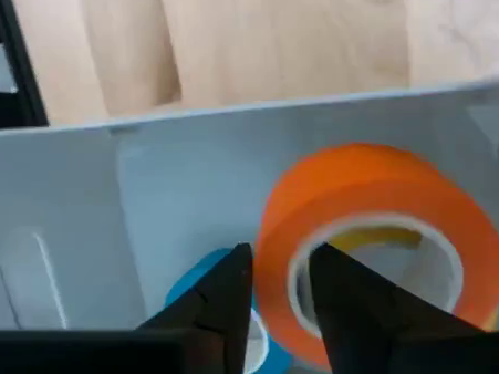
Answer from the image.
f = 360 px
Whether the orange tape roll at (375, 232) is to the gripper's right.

Yes.

